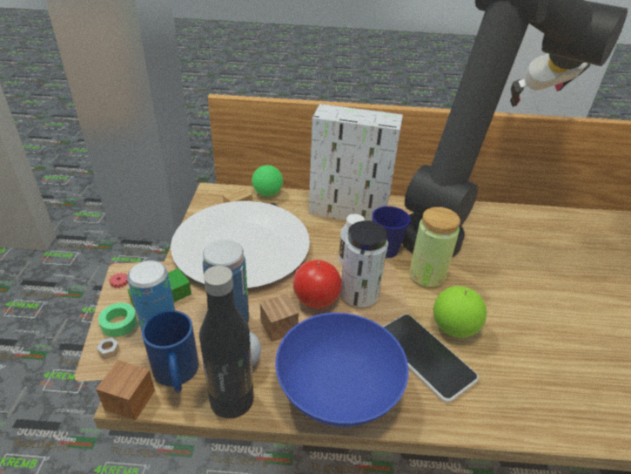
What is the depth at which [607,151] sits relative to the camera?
1172mm

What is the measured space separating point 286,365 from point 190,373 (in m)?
0.136

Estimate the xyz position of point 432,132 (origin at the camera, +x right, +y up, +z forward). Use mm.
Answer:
(277, 250, 1168)

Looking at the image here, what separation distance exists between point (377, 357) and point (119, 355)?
0.377 m

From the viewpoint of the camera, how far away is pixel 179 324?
0.692 meters

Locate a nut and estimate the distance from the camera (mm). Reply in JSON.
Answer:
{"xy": [107, 344], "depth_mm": 723}

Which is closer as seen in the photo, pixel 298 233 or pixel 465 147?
pixel 465 147

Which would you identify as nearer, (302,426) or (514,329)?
(302,426)

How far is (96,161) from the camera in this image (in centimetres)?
193.1

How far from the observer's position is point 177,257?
2.835 ft

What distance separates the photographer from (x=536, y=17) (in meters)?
0.727

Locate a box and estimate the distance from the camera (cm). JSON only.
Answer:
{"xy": [352, 160], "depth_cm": 91.3}

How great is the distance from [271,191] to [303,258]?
0.698 feet

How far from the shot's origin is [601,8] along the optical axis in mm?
785

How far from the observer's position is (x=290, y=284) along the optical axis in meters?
0.847

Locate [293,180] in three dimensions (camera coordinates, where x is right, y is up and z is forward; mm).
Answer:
(-57, 146, 1275)

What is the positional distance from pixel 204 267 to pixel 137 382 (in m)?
0.172

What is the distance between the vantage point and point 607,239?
98.7cm

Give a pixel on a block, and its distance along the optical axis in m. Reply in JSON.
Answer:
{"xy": [125, 389], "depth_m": 0.619}

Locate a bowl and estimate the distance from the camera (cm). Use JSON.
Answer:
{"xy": [341, 369], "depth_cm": 71.0}

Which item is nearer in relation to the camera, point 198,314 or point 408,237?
point 198,314
